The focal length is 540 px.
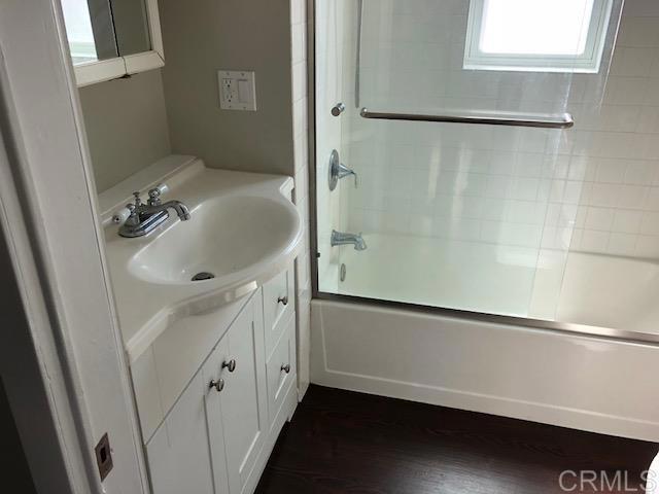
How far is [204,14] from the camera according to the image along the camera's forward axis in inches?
62.8

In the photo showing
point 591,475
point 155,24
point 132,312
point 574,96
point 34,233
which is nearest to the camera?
point 34,233

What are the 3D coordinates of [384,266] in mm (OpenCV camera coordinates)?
(242, 84, 2375)

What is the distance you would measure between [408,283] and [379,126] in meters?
0.70

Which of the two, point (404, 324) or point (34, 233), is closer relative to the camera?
point (34, 233)

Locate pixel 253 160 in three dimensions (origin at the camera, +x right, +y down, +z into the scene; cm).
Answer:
(-24, -28, 174)

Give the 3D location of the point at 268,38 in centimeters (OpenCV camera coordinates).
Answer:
(-18, -60, 157)

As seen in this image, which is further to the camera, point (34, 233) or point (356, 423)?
point (356, 423)

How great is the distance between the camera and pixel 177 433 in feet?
3.70

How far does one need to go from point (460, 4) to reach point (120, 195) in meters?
1.57

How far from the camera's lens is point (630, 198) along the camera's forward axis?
241 cm

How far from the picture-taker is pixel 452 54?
228 cm

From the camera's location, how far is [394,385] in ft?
6.97

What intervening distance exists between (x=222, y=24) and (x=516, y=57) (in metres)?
1.28

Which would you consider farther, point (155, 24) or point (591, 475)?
point (591, 475)

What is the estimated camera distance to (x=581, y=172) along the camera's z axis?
237cm

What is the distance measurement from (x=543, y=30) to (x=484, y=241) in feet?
2.94

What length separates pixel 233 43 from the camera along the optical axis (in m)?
1.61

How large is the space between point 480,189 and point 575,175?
405 millimetres

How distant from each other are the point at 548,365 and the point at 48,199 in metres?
1.83

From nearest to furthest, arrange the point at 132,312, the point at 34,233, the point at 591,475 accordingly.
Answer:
the point at 34,233, the point at 132,312, the point at 591,475

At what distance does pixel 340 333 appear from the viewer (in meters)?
2.09

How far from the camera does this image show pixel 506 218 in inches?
95.5
